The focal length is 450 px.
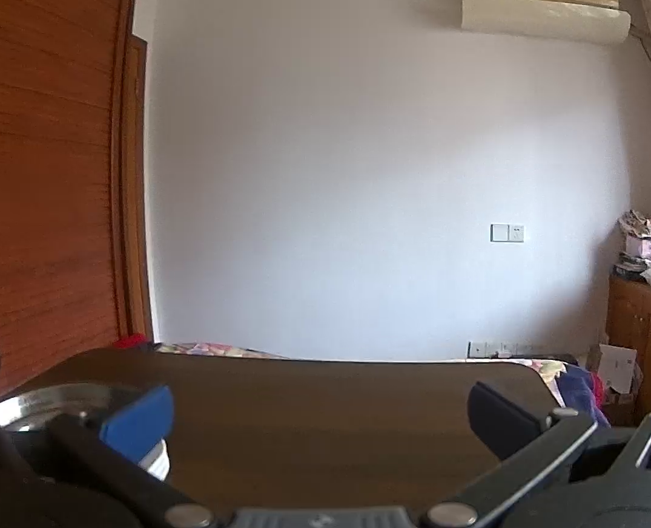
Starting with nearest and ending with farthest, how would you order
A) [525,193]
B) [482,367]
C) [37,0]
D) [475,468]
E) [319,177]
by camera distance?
[475,468]
[482,367]
[37,0]
[525,193]
[319,177]

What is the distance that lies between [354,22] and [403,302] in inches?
56.00

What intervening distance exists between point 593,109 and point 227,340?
7.316ft

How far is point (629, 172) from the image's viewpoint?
1.774 metres

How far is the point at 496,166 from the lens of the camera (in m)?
1.947

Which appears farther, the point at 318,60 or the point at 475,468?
the point at 318,60

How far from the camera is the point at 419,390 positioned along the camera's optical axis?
461mm

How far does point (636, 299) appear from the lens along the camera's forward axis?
1.565 metres

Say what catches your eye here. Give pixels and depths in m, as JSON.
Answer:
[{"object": "steel plate", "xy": [60, 401], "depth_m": 0.290}]

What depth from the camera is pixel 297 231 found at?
2.199 metres

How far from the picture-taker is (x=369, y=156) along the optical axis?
6.824 ft

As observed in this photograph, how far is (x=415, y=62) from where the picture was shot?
6.494 ft

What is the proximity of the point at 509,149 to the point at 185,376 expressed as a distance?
1869 mm

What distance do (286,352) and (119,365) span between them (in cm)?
176.7

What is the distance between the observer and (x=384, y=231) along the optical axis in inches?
82.71

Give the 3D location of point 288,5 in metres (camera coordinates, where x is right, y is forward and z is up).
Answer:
(-0.195, 2.084, 1.374)

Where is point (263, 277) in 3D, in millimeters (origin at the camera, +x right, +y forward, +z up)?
(-316, 2265, -66)

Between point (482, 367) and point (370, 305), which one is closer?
point (482, 367)
